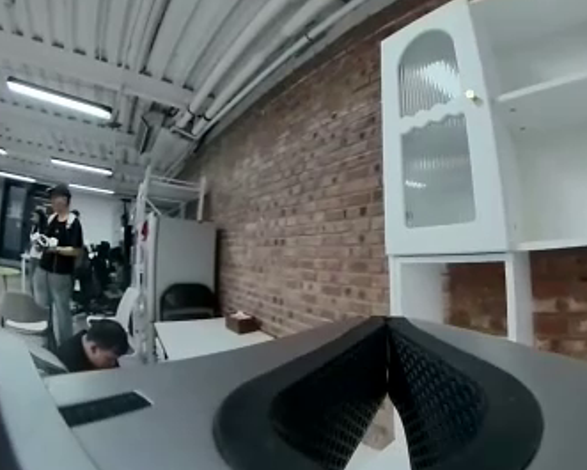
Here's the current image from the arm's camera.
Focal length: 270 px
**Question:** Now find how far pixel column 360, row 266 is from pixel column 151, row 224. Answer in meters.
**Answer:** 1.834 m

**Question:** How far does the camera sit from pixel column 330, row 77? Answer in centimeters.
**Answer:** 140.4 cm

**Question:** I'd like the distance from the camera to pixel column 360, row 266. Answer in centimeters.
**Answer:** 113.9 cm

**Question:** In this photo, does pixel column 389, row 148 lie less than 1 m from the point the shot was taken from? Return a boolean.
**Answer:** True

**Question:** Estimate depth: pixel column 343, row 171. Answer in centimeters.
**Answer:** 125.8 cm

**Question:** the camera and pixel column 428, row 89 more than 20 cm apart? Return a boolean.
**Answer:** True

